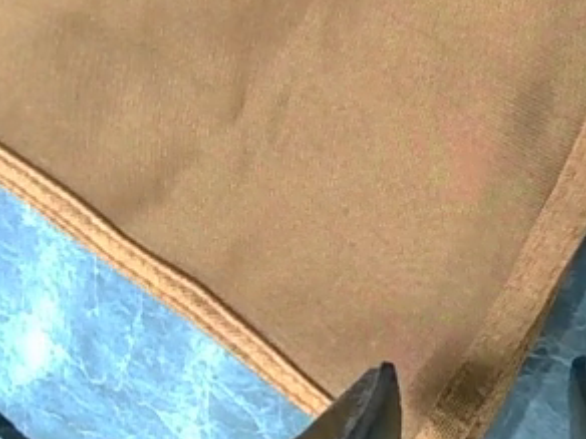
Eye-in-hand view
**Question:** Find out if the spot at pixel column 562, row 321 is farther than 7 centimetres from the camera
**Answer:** Yes

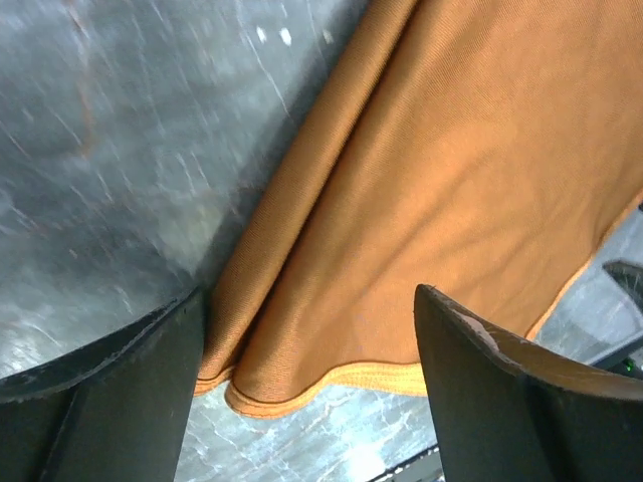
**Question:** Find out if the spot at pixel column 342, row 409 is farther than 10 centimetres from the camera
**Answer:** Yes

